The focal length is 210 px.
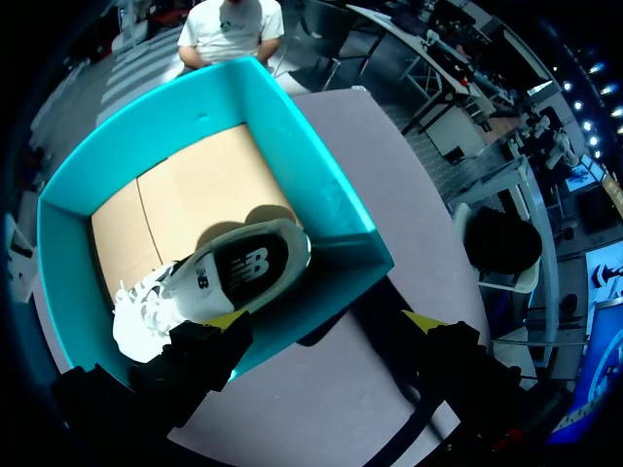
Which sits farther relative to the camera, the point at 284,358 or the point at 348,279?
the point at 284,358

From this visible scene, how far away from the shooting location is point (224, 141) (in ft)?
0.900

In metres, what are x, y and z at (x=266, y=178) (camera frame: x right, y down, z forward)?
(-0.088, -0.091, 0.288)

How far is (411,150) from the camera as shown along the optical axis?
414mm

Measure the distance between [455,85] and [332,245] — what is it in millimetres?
1387

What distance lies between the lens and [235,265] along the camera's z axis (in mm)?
235

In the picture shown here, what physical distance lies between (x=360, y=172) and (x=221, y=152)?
24.1cm

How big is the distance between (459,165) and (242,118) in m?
2.299

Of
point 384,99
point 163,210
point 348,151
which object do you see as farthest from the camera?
point 384,99

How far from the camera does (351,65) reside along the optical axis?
5.299 feet

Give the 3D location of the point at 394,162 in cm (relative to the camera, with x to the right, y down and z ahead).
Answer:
(14.3, -15.8, 38.7)

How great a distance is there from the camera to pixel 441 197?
1555 mm

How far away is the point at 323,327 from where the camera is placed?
278 mm

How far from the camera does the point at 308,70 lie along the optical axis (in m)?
1.413

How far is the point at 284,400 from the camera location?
0.769 ft

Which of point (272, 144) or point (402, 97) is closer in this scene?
point (272, 144)

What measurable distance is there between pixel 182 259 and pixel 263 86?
0.800 feet

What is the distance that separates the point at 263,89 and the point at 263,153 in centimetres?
11.6

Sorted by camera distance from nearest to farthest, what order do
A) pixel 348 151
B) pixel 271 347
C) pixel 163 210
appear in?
pixel 271 347 → pixel 163 210 → pixel 348 151

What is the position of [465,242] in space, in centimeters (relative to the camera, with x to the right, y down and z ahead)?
(74.2, 1.8, 90.2)

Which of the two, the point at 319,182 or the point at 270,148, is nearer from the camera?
the point at 319,182

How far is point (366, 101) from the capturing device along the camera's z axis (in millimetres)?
406

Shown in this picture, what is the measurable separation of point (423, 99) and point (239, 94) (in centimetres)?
258.2
